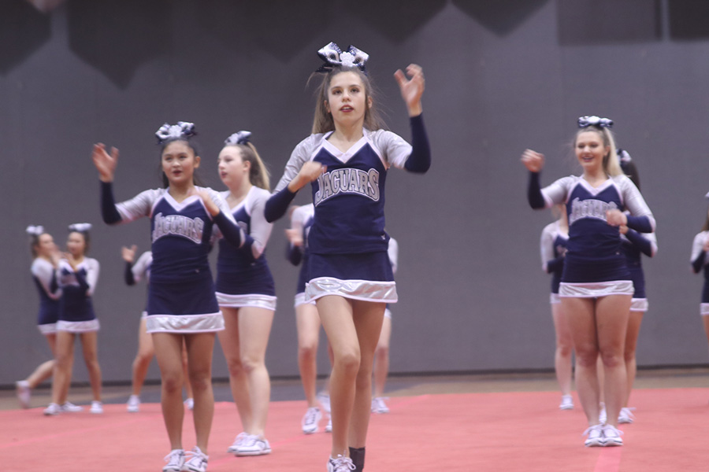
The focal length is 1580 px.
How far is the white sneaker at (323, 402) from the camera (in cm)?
1259.4
